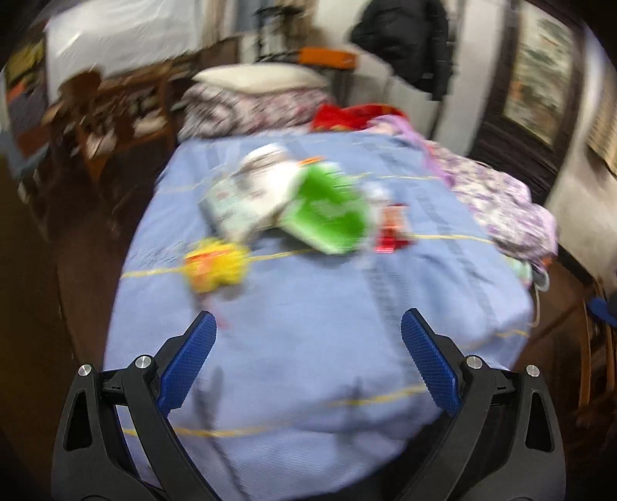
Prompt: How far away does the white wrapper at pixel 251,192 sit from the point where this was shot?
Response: 9.4 in

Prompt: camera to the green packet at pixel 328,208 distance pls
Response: 8.6 in

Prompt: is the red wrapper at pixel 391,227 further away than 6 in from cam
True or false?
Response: true

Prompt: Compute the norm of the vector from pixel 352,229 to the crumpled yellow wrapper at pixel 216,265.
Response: 5.0 in

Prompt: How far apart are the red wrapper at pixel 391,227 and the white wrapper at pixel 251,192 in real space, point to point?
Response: 6.0 in

